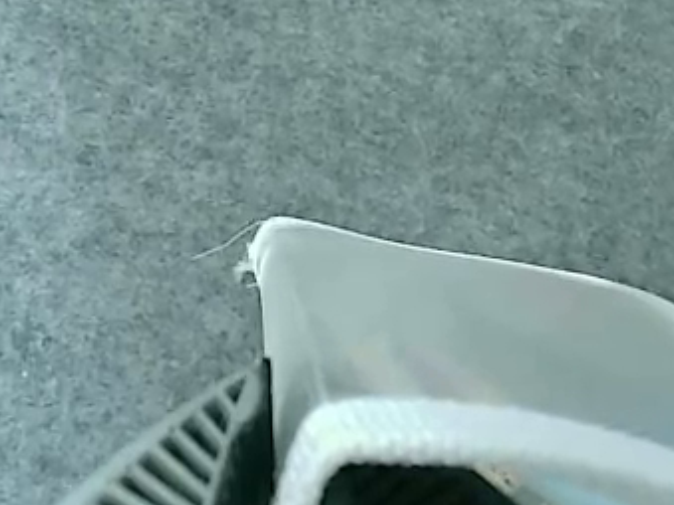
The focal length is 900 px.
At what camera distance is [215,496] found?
0.105 m

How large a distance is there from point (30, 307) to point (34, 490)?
0.203 feet

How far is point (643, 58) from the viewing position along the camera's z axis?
1.282 ft

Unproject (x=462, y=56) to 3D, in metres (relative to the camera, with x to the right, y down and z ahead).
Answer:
(0.052, -0.082, 0.376)

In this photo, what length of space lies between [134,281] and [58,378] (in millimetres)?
42

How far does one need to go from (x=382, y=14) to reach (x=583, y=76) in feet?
0.292

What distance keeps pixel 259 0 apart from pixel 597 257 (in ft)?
0.564

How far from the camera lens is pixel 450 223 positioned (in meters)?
0.342

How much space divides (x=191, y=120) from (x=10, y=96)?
2.61 inches

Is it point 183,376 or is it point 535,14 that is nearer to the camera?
point 183,376

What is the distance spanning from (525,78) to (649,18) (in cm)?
7.3

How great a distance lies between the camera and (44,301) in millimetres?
308

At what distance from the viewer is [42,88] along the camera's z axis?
1.132ft

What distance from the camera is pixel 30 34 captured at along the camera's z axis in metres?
0.355

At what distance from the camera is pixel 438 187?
1.141 ft

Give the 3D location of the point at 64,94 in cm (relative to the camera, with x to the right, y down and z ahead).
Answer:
(-10.2, -5.9, 34.5)

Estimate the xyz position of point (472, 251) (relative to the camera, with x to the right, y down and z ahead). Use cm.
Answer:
(5.1, 0.0, 33.9)

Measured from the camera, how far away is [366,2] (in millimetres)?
382

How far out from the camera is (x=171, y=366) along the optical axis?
0.302 m
